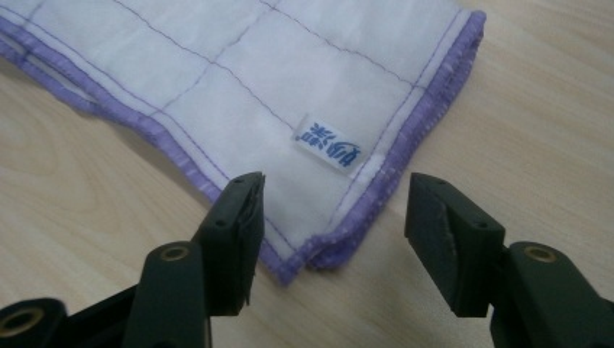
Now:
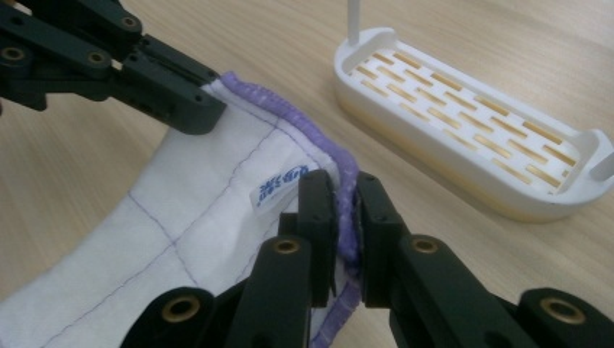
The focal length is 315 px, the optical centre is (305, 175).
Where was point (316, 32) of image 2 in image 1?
out of view
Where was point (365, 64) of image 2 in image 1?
out of view
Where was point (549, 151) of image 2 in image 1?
out of view
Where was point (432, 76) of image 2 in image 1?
out of view
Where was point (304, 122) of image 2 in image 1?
moved
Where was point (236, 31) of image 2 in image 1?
out of view
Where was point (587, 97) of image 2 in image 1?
out of view
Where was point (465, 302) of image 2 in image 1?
on the gripper
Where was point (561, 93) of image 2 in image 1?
out of view
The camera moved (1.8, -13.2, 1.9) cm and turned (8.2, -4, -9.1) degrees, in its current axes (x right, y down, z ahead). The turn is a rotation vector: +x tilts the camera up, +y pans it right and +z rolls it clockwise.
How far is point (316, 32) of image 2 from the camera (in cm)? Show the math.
Match in image 1: out of view, so can't triangulate
Depth by eye: about 26.2 cm
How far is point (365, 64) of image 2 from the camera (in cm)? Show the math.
Match in image 1: out of view, so can't triangulate
Depth by eye: about 21.9 cm
